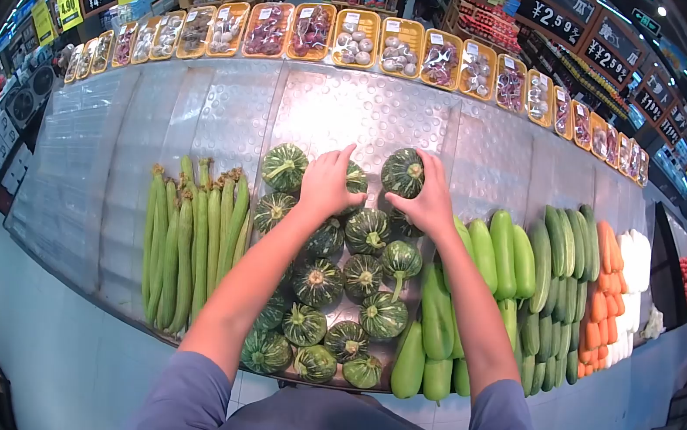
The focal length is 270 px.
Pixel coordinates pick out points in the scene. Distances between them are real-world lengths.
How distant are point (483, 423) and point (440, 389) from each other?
32.7cm

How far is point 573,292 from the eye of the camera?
57.9cm

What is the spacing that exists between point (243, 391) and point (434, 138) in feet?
5.18

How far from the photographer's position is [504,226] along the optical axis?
60.9 cm

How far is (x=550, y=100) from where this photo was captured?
0.62 m

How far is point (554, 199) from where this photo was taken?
656mm

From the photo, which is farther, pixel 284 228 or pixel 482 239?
pixel 482 239

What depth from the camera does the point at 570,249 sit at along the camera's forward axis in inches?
22.53

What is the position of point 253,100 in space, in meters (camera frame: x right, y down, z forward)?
(-0.238, -0.300, 0.629)

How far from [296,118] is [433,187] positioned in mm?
375

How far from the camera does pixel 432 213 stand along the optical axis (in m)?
0.46

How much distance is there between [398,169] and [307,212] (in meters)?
0.19

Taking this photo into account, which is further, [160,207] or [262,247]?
[160,207]

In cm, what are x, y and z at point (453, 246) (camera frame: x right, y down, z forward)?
(18.6, 5.3, 42.9)

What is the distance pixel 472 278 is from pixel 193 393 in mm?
437

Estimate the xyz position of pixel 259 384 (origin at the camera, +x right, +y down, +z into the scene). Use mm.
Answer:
(-504, 983, 1283)

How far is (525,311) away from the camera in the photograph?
579 mm

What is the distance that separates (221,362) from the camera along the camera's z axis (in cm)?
28.2

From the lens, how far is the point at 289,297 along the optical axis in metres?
0.57

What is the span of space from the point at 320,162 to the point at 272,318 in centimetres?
34.6

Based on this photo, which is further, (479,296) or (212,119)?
(212,119)
